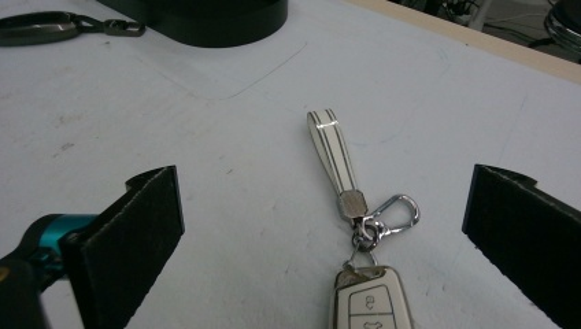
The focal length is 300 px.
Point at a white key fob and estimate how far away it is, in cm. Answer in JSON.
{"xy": [367, 305], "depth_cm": 14.5}
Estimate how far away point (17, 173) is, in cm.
20.6
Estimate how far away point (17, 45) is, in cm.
30.3
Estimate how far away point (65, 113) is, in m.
0.244
